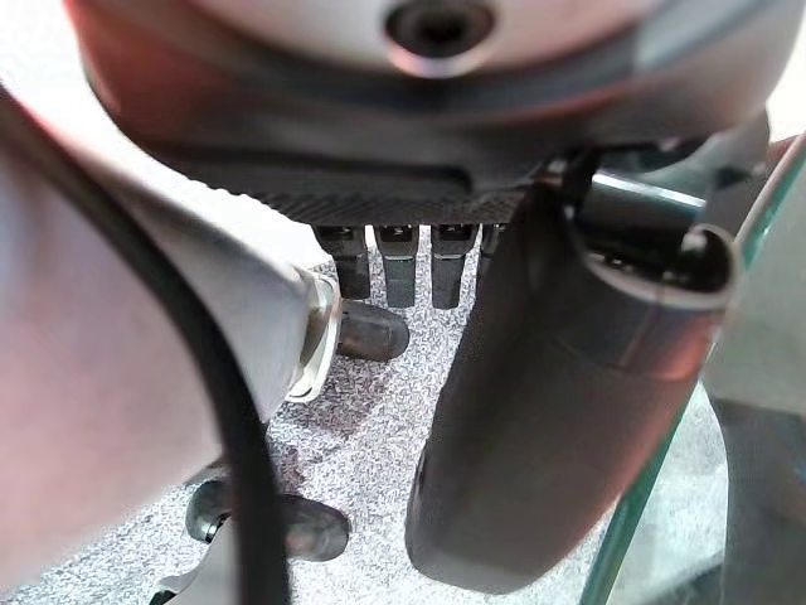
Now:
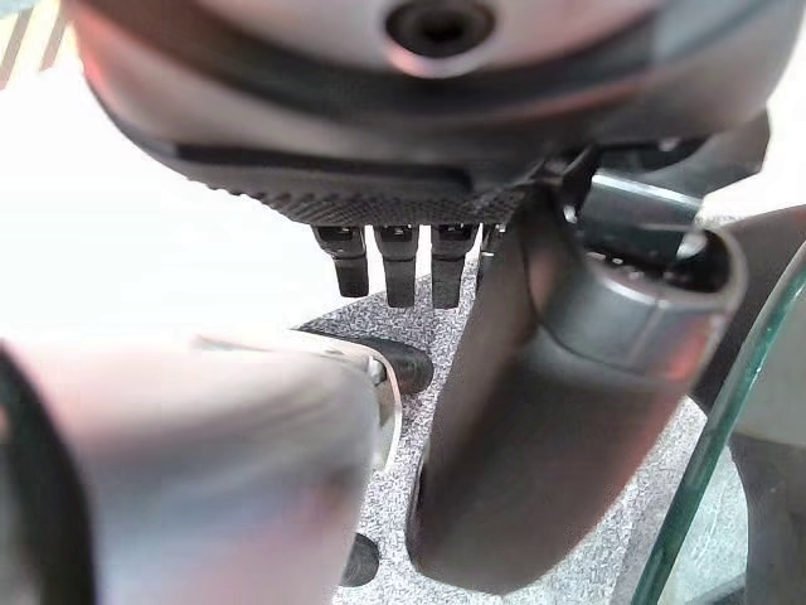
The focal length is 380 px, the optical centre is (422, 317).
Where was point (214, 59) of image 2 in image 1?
on the gripper
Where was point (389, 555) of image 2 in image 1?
[360, 528]
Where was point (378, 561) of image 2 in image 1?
[348, 535]
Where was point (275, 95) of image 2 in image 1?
on the gripper
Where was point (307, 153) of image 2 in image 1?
on the gripper
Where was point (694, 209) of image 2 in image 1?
on the gripper
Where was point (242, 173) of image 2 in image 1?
on the gripper
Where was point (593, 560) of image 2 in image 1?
hidden
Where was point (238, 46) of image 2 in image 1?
on the gripper
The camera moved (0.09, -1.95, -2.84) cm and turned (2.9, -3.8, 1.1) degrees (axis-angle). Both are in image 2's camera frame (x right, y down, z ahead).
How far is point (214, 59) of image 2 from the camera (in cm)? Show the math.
In image 1: it moves with the camera, so can't triangulate
Depth by eye ≈ 4.3 cm
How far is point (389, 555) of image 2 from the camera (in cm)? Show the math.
In image 1: (360, 528)
Lens distortion: small
Corrected for the turn = (360, 528) rotated by (-2.9, 3.8, -1.1) degrees = (388, 553)
Shift in y = 553 - 555 = -2 px, too small to triangulate
Depth by eye ≈ 56.0 cm
